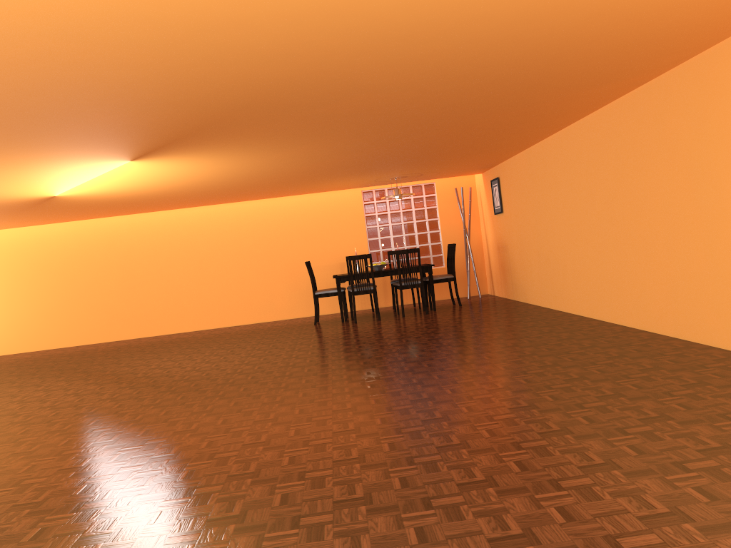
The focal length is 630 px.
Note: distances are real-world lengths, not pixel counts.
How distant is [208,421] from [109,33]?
2.07 metres

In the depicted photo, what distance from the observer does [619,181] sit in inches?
188

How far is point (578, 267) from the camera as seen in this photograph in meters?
5.77

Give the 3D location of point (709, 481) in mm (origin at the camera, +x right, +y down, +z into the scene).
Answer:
(1043, 631, 1921)

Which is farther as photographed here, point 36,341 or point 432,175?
point 36,341

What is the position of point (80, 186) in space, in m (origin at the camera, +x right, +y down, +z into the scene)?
(-2.55, -0.78, 5.66)

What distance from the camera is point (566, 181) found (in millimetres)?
5804

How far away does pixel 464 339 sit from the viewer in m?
5.29

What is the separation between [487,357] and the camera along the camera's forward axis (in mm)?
4375

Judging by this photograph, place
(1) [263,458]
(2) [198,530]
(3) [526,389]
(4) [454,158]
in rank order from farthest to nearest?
(4) [454,158]
(3) [526,389]
(1) [263,458]
(2) [198,530]

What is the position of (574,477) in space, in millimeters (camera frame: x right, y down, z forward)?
(686, 670, 2081)

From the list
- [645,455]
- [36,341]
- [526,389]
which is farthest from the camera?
[36,341]

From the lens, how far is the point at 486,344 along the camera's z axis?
16.1 ft

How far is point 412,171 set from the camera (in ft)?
24.8

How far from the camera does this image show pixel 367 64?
3045 millimetres

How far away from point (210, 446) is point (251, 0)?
1.96m

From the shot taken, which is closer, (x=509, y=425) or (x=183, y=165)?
(x=509, y=425)

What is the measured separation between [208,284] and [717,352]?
6.89 metres

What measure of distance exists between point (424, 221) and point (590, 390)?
6209mm

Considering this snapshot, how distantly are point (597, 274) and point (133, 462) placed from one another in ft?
13.2

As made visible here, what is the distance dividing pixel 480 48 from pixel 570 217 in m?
3.15

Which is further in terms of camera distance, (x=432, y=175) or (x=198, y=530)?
(x=432, y=175)

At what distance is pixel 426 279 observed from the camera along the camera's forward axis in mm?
7936
